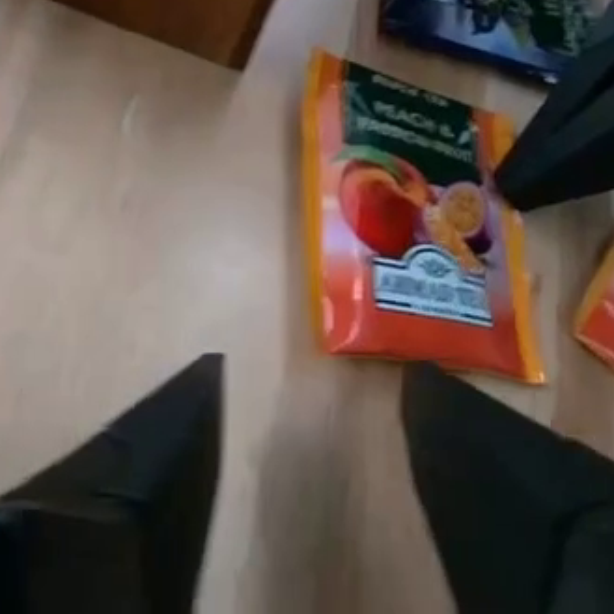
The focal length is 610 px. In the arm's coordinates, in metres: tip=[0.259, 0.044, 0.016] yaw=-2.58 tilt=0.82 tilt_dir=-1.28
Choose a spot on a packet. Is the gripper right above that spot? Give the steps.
Packet: pixel (418, 279)
Spot straight below the gripper: (296, 410)
Error right in the image: about 0.029 m
Error up in the image: about 0.030 m
Image right, in the arm's axes = (cos(yaw), sin(yaw)) = (cos(-2.58), sin(-2.58)) = (-0.846, -0.533)
Image up, in the arm's axes = (-sin(yaw), cos(yaw)) = (0.533, -0.846)
Move = error right * image right + error up * image up = 0.029 * (-0.846, -0.533) + 0.030 * (0.533, -0.846) = (-0.009, -0.041) m
Goal = tip + move = (0.259, 0.044) + (-0.009, -0.041) = (0.250, 0.003) m
Distance to move = sqrt((-0.009)^2 + (-0.041)^2) = 0.042 m
Lined up (within 0.02 m)? 0.042 >= 0.02, so no
